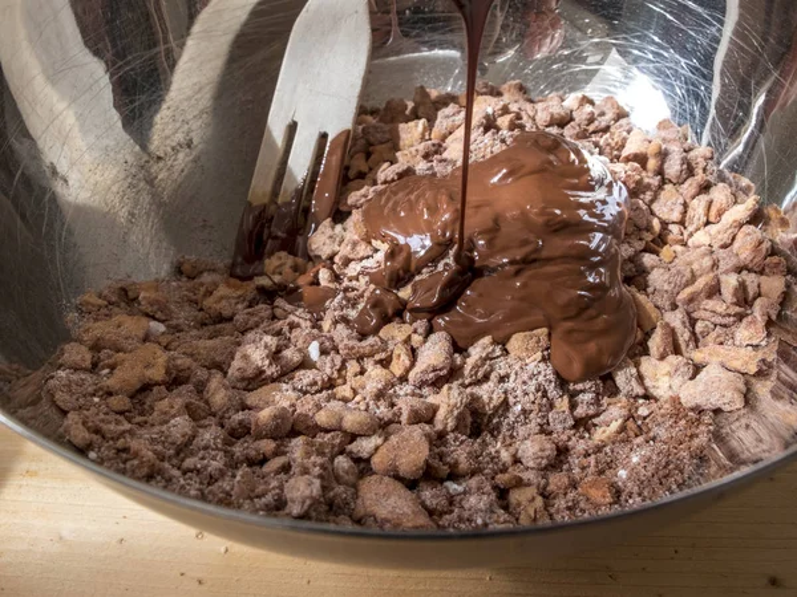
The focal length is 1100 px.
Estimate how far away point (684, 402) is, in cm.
43.0
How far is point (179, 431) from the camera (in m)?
0.395
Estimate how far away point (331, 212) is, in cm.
51.0
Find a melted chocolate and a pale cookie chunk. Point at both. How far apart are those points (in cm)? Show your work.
Melted chocolate: at (517, 252), depth ≈ 45.0 cm
Pale cookie chunk: at (731, 358), depth ≈ 44.1 cm
Offset across the image ≈ 9.5 cm
Depth offset = 45.0 - 44.1 = 0.9 cm
Straight-line distance = √(offset across the image² + depth offset²) = √(9.5² + 0.9²) = 9.5 cm
